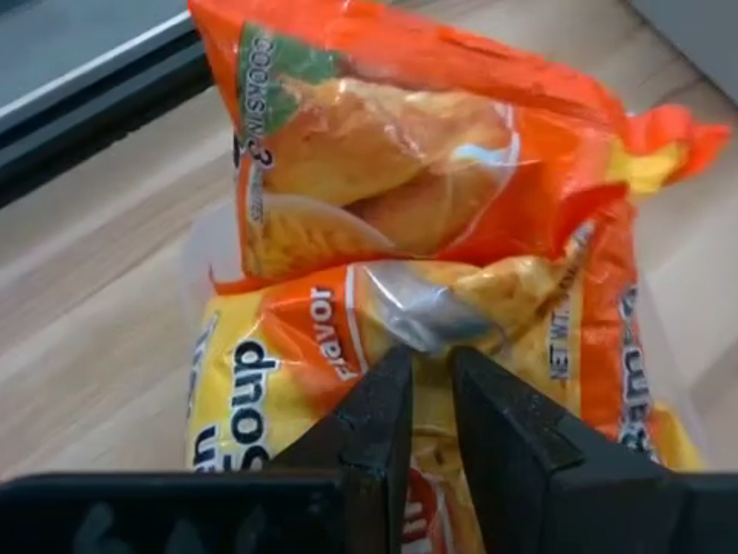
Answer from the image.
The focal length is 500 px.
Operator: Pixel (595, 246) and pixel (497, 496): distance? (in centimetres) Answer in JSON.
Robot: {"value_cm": 5.6}
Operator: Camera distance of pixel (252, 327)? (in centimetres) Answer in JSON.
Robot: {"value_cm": 10.8}
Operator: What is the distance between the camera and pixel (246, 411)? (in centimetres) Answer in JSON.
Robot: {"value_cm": 10.1}
